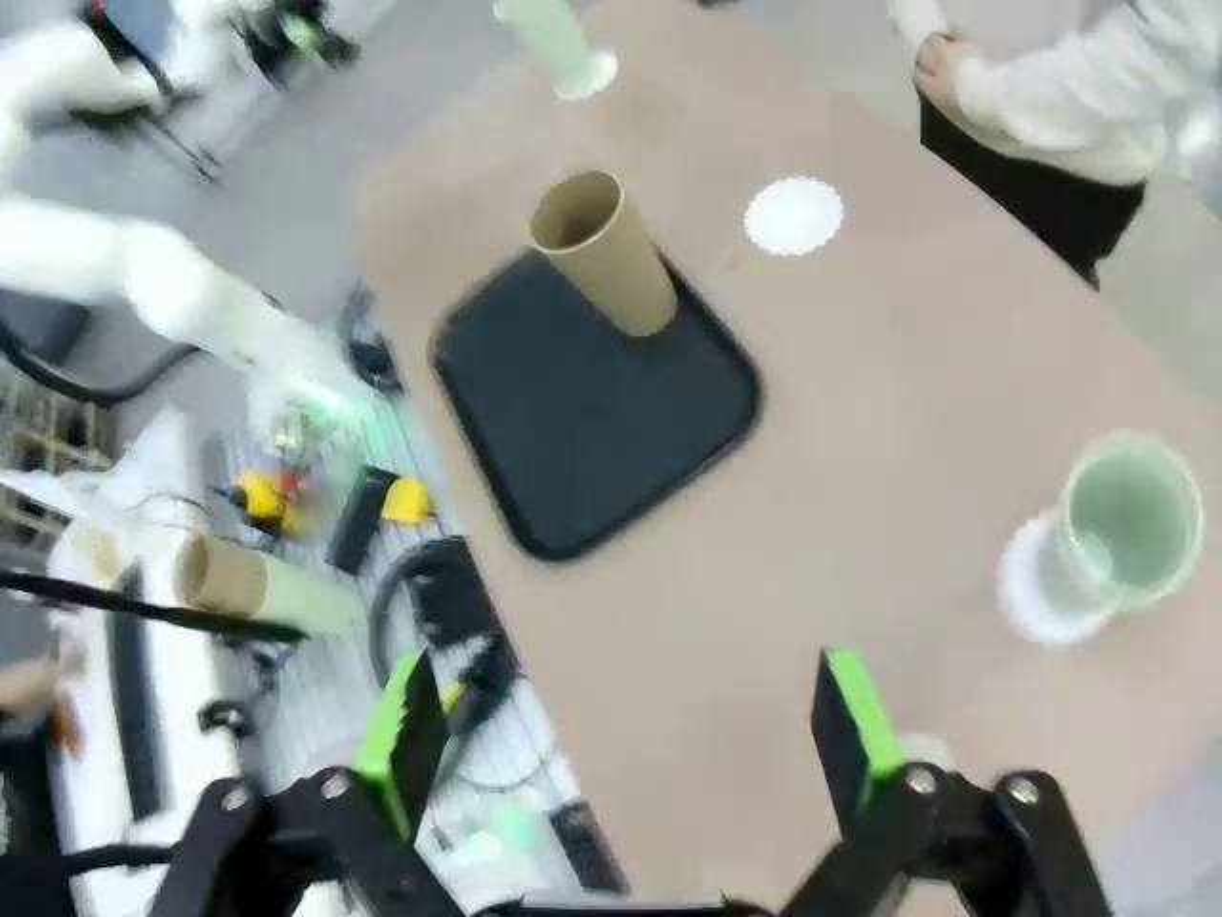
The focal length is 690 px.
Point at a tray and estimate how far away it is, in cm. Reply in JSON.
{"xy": [594, 400], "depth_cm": 64.6}
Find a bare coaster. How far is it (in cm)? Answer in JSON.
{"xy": [793, 213], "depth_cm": 63.0}
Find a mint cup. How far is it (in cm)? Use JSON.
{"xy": [1131, 522], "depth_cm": 36.9}
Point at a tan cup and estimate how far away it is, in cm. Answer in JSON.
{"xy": [602, 247], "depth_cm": 51.0}
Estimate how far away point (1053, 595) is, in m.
0.439
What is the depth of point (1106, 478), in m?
0.345
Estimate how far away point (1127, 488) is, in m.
0.346
